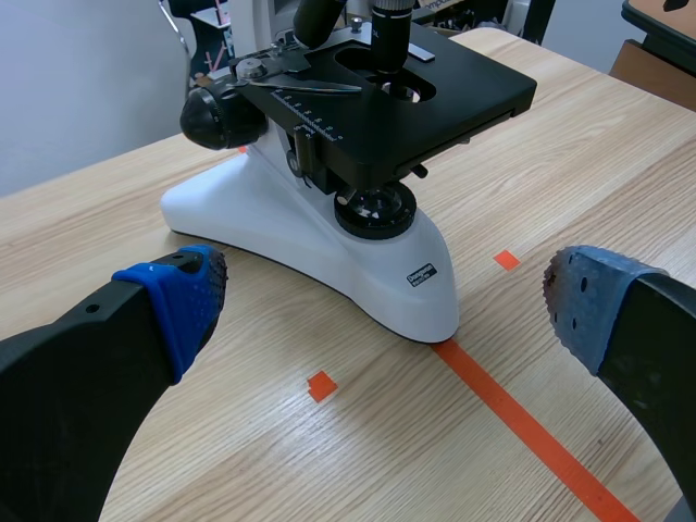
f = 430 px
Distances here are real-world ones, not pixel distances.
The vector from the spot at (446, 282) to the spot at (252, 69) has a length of 204 mm.
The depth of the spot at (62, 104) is 1150 mm.
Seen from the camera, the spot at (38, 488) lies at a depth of 64 mm.
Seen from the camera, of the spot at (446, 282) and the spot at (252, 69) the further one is the spot at (446, 282).
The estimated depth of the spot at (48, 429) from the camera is 66 mm.
